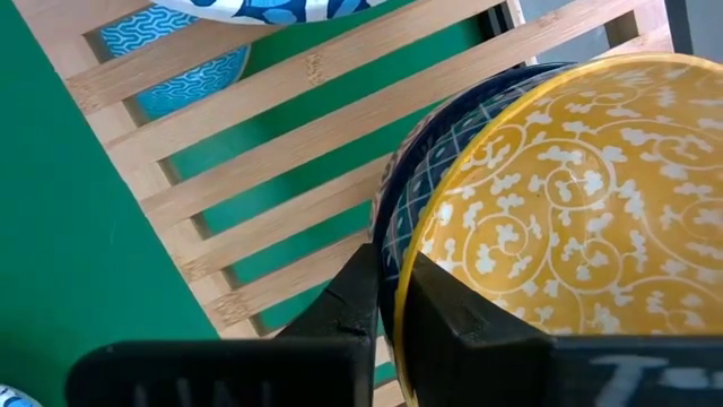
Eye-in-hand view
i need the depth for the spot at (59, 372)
Somewhere near 347 mm.
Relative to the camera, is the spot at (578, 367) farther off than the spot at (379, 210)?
no
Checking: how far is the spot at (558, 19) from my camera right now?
Around 161 mm.
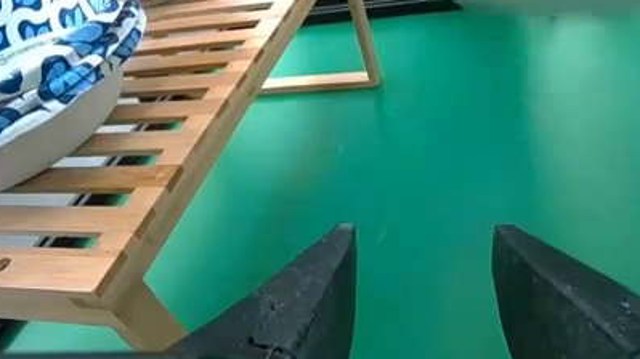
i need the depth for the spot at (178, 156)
Somewhere near 264 mm.
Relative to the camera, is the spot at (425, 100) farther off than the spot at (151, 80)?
yes
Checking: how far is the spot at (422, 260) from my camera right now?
Around 390 mm.
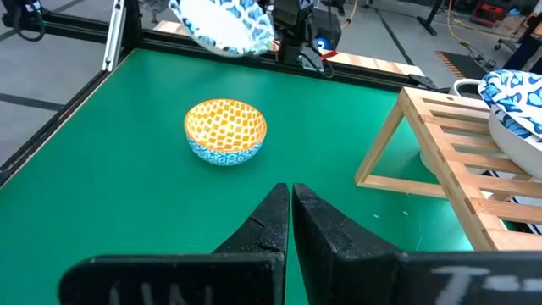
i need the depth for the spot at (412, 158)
Somewhere near 511 mm.
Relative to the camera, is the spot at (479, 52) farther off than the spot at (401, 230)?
yes
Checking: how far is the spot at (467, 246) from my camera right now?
Around 385 mm.
